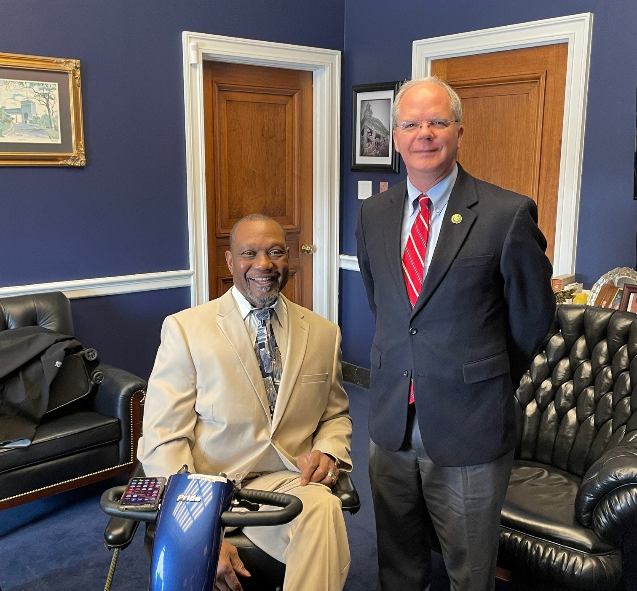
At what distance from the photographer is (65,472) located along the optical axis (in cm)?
286

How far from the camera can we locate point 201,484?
51.5 inches

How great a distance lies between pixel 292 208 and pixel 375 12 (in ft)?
4.38

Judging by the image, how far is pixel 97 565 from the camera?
2.62 m

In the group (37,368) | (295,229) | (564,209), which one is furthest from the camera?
(295,229)

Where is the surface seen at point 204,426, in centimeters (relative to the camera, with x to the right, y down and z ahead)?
(-33, 37, 198)

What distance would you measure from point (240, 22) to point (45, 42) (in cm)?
116

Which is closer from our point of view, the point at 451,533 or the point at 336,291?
the point at 451,533

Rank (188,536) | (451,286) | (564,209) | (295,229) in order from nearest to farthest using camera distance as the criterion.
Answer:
1. (188,536)
2. (451,286)
3. (564,209)
4. (295,229)

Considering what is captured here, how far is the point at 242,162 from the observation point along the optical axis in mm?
4324

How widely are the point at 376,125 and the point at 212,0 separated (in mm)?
1220

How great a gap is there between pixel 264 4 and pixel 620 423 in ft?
10.3

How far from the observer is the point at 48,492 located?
9.26 feet

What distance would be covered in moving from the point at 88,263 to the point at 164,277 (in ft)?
1.46

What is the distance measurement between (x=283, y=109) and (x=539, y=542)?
320 centimetres

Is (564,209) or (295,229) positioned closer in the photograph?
(564,209)

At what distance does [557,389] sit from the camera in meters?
2.55

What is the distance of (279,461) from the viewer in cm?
201

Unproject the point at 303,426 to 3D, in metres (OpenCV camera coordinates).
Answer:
(-0.04, 0.39, 2.04)

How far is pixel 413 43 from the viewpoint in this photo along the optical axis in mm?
4074

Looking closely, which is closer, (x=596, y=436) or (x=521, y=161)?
(x=596, y=436)

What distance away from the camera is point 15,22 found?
3295 mm

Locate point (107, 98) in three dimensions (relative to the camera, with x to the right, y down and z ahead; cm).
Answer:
(-110, -103, 362)
